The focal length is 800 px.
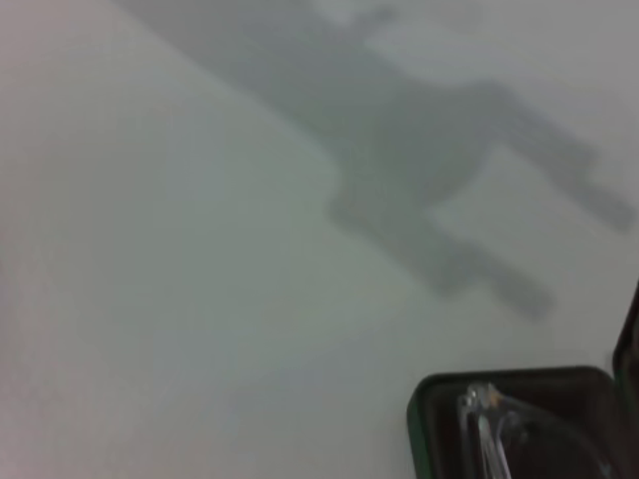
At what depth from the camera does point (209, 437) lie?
0.779 feet

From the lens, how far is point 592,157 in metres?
0.326

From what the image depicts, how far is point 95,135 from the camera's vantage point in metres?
0.297

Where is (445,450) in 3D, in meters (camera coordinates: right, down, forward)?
(0.037, 0.063, 0.236)

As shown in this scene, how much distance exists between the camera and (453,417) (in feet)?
0.792

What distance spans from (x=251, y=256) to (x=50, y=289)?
66mm

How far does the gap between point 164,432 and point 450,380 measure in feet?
0.293

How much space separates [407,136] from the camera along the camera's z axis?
31.8 centimetres

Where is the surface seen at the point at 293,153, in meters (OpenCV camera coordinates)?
(-0.010, -0.033, 0.305)

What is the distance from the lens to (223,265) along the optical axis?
0.895 feet

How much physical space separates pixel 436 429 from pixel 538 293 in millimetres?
73

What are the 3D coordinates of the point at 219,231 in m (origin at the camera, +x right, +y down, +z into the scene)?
(-0.035, -0.003, 0.280)

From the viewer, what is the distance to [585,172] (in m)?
0.321

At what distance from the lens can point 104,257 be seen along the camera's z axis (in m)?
0.268

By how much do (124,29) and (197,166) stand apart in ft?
0.248

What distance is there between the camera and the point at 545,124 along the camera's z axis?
0.332 metres

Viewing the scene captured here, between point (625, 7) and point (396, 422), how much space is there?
246 millimetres

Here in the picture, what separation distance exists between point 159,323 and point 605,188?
0.597ft
